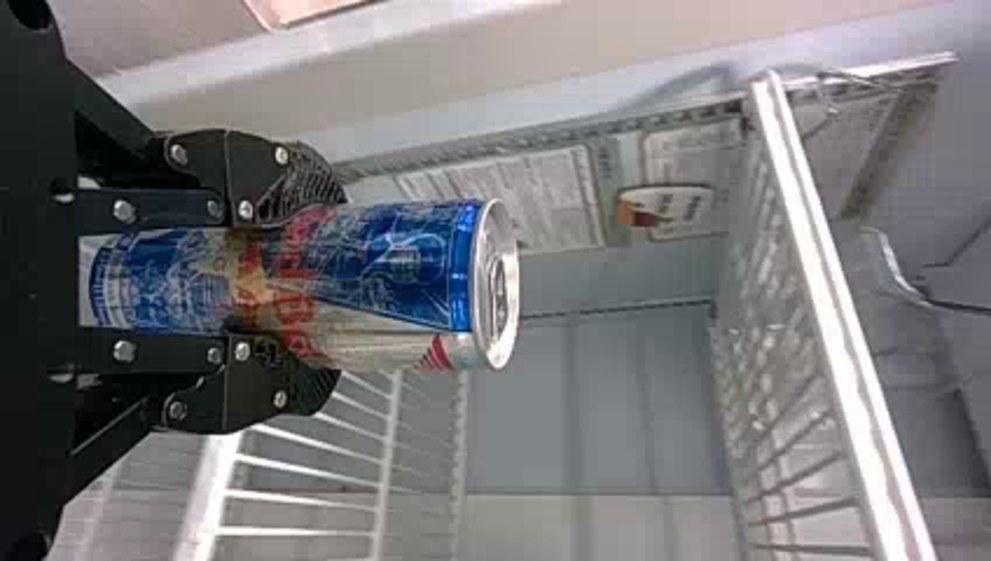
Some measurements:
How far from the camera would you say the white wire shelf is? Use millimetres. about 224 mm
